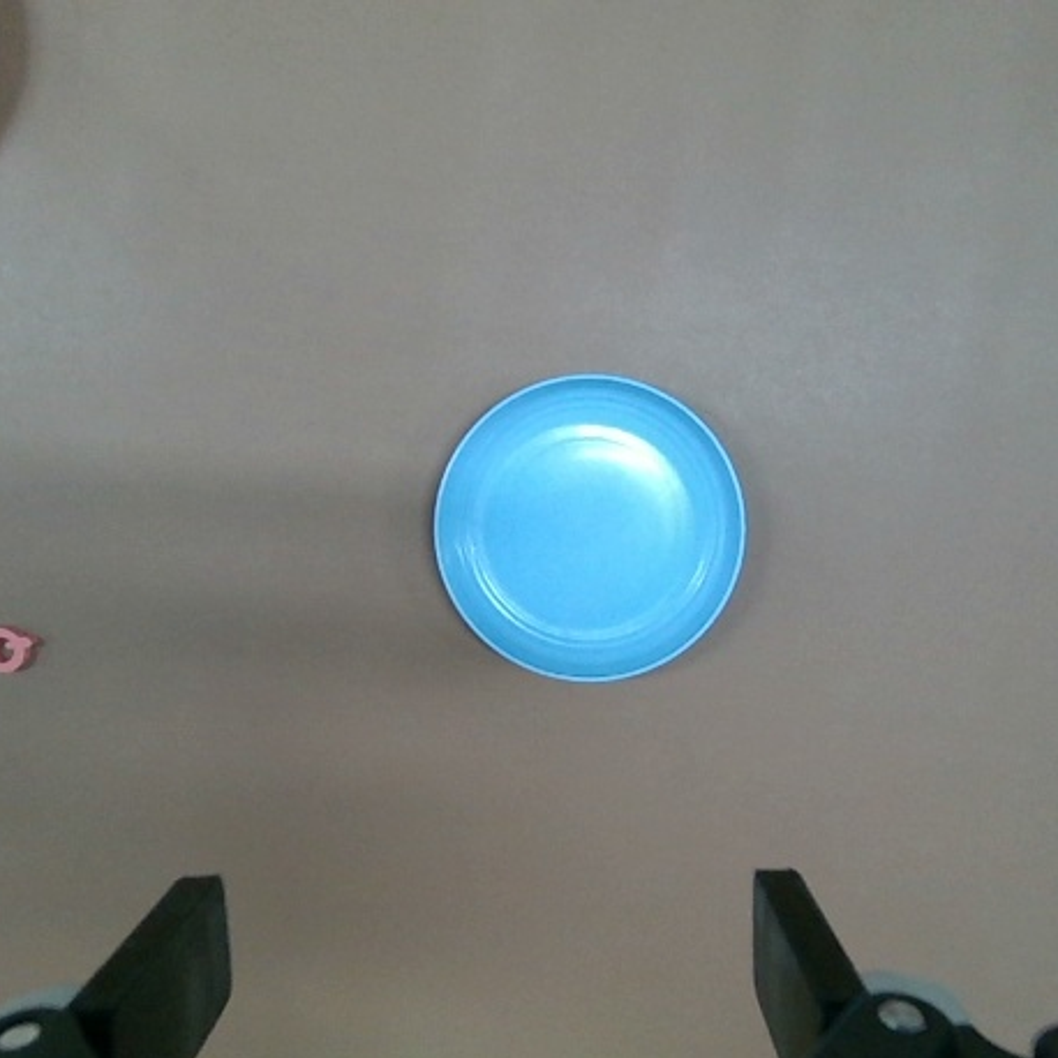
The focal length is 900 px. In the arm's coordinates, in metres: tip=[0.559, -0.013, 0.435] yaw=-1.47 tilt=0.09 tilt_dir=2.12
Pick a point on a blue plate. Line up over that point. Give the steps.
Blue plate: pixel (590, 530)
Going straight down, the gripper lands at: (580, 548)
Gap right in the picture ≈ 0.006 m
Gap up in the picture ≈ 0.012 m
Picture right, in the arm's axes = (cos(yaw), sin(yaw)) = (cos(-1.47), sin(-1.47)) = (0.101, -0.995)
Picture up, in the arm's axes = (-sin(yaw), cos(yaw)) = (0.995, 0.101)
Move = gap right × picture right + gap up × picture up = 0.006 × (0.101, -0.995) + 0.012 × (0.995, 0.101) = (0.013, -0.005) m
Target = tip + move = (0.559, -0.013) + (0.013, -0.005) = (0.572, -0.018) m
Length of the move = √(0.013² + (-0.005)²) = 0.014 m
Lined up already (within 0.02 m)? 0.014 < 0.02, so yes
